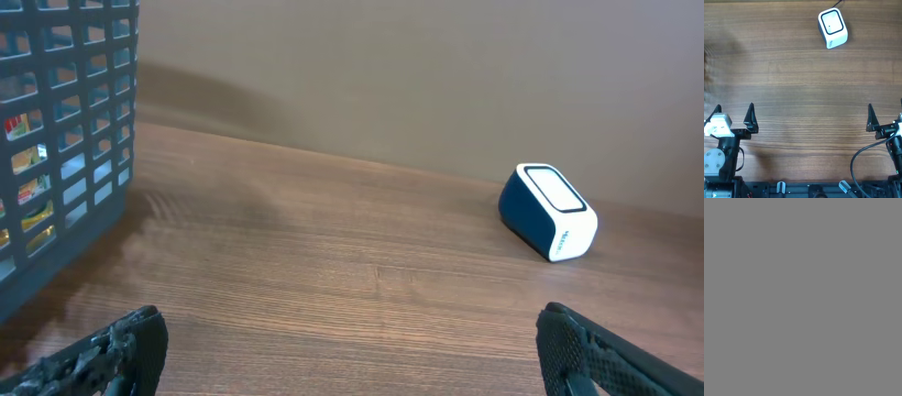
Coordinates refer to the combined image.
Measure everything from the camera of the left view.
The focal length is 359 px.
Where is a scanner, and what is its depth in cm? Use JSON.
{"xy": [548, 211], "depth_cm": 45.0}
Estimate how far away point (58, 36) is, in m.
0.234
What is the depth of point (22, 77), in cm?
21.7
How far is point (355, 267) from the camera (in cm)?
38.1
